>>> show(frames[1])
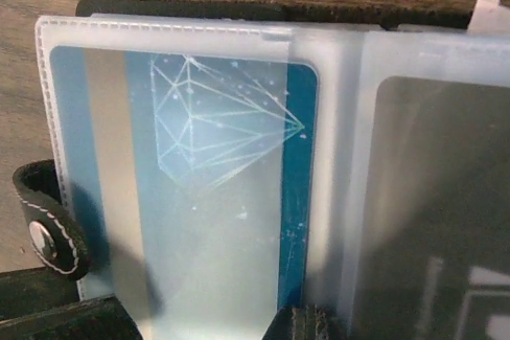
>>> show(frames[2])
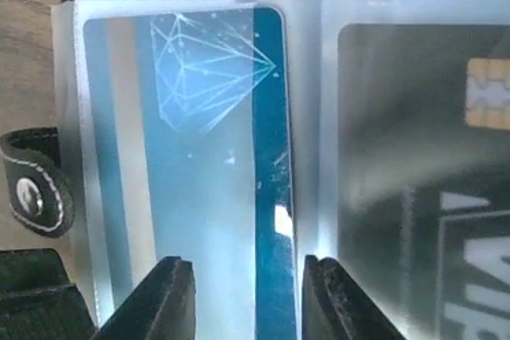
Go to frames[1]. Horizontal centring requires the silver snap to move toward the right.
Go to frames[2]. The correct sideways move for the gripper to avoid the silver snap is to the right.
